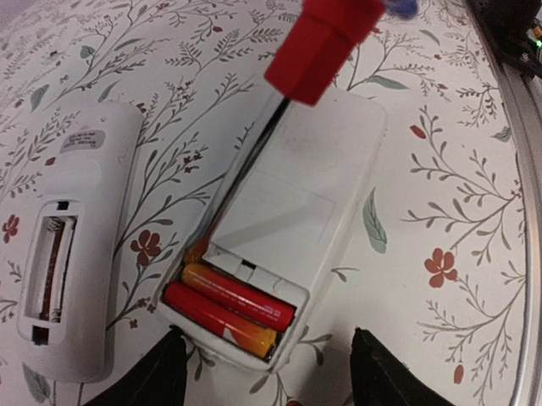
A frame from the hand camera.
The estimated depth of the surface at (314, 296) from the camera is 9.4 centimetres.
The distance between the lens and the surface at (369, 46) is 19.0 centimetres.
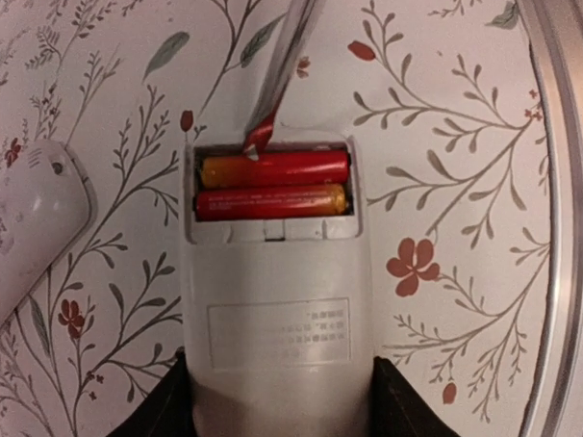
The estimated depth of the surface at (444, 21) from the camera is 10.9 centimetres.
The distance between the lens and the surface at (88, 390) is 10.5 centimetres.
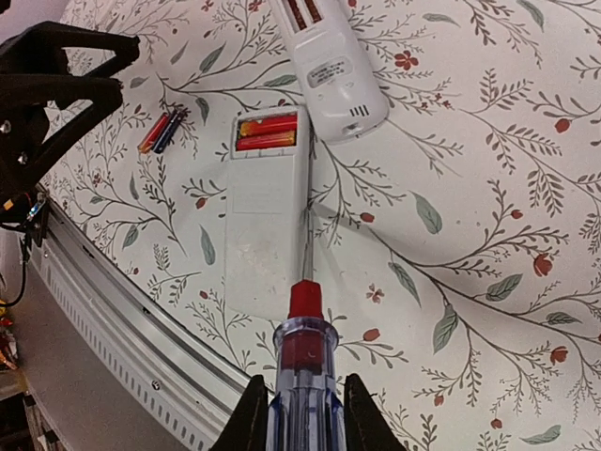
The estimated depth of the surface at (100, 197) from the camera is 29.7 centimetres.
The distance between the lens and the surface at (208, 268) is 23.1 centimetres.
